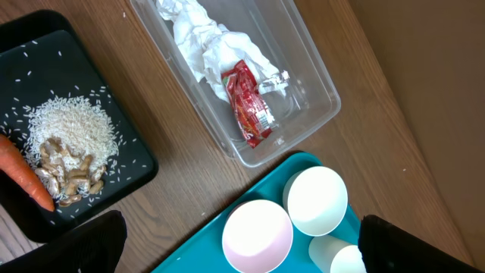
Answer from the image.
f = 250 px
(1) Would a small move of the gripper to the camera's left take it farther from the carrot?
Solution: no
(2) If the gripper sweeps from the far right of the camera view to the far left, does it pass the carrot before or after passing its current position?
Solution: after
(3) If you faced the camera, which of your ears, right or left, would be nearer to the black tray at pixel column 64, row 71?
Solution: right
